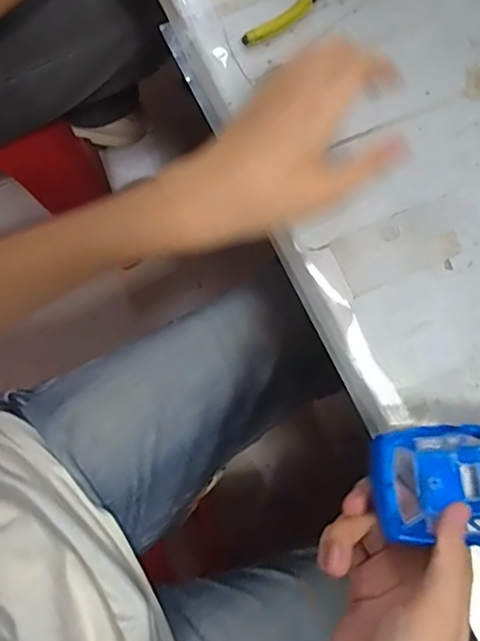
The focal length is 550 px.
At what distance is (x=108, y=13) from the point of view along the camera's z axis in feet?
1.744

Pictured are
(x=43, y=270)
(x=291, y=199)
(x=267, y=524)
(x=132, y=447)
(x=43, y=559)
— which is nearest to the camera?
(x=291, y=199)

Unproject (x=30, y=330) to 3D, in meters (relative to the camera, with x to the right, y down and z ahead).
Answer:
(-0.398, 0.013, 1.082)

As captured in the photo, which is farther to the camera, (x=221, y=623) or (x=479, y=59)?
(x=221, y=623)

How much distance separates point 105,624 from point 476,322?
324 mm

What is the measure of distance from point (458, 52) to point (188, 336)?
332 millimetres

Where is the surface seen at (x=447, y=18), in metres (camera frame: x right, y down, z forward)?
(0.155, -0.224, 0.380)

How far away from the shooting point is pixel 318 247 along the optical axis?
0.348 metres

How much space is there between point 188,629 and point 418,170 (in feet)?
1.433

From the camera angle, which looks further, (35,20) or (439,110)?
(35,20)

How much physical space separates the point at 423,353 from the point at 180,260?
0.795 m

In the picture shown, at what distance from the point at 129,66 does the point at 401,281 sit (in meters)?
0.439

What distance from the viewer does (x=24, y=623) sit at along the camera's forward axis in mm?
393

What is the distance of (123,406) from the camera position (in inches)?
20.13

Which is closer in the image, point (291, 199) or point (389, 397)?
point (291, 199)

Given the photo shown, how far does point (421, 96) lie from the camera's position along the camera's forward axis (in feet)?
1.195

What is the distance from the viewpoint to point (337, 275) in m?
0.344

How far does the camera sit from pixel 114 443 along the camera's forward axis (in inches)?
19.83

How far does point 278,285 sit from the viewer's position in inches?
20.80

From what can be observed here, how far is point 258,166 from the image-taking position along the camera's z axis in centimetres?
26.0

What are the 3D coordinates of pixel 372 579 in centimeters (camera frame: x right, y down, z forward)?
(6.6, 12.6, 29.4)

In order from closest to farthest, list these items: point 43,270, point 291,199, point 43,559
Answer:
point 291,199, point 43,270, point 43,559

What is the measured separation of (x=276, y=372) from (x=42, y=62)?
1.273ft
